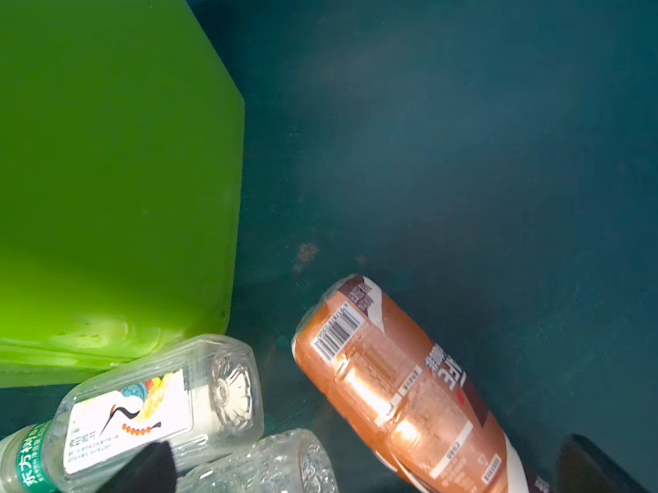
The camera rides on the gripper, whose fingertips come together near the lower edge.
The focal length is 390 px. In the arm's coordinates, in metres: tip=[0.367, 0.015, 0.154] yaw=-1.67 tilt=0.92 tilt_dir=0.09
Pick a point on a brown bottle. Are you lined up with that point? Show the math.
Brown bottle: pixel (410, 411)
Going straight down, the gripper lands at: (395, 444)
Error right in the image ≈ 0.009 m
Error up in the image ≈ 0.013 m
Image right, in the arm's axes = (cos(yaw), sin(yaw)) = (cos(-1.67), sin(-1.67)) = (-0.099, -0.995)
Image up, in the arm's axes = (-sin(yaw), cos(yaw)) = (0.995, -0.099)
Move = error right × image right + error up × image up = 0.009 × (-0.099, -0.995) + 0.013 × (0.995, -0.099) = (0.012, -0.010) m
Goal = tip + move = (0.367, 0.015) + (0.012, -0.010) = (0.379, 0.005) m
Length of the move = √(0.012² + (-0.010)²) = 0.016 m
Lined up (within 0.02 m)? 0.016 < 0.02, so yes
